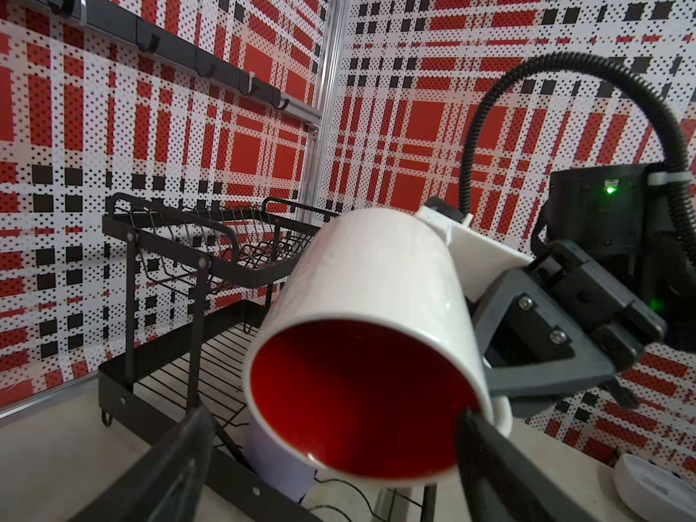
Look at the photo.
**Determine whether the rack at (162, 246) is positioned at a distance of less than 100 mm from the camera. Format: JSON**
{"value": false}

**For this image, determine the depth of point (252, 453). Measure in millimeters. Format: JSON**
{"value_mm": 288}

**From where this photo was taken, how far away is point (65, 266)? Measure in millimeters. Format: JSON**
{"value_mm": 387}

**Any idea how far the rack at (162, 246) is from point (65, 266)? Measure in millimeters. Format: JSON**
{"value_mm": 240}

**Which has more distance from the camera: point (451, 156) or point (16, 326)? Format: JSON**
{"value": "point (451, 156)"}

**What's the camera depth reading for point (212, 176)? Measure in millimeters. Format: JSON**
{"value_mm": 537}

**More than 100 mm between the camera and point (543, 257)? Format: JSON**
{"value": true}

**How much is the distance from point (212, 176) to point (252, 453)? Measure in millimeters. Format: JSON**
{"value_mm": 444}

